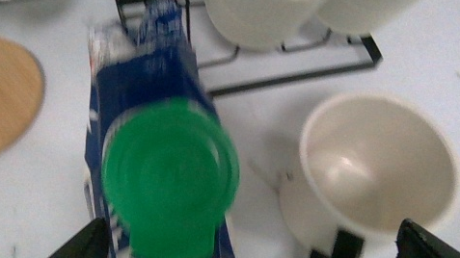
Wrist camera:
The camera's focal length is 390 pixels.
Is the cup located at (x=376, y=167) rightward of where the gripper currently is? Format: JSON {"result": true}
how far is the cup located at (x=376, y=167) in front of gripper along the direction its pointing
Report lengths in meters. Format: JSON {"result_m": 0.165}
